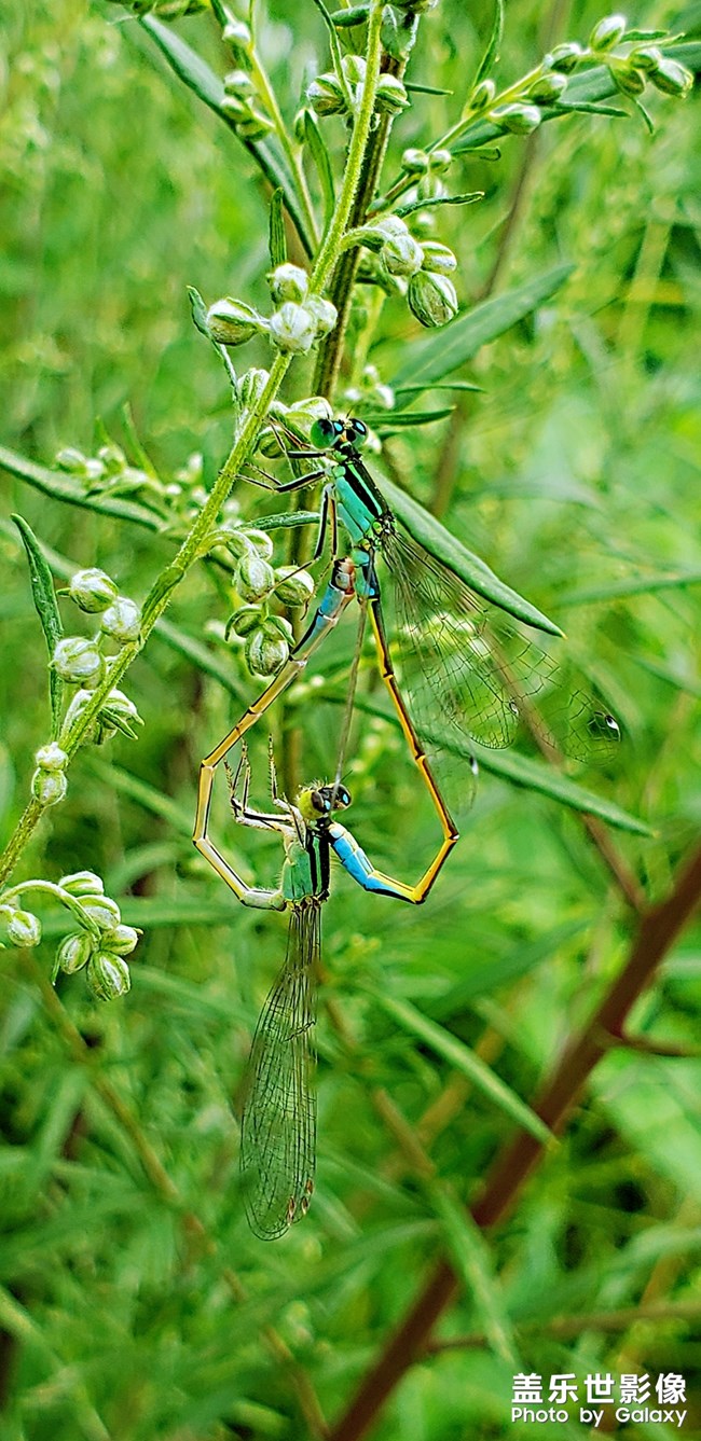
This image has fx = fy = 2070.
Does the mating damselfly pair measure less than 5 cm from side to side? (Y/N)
Y

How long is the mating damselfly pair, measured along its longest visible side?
4 cm

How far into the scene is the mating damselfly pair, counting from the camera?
11 cm

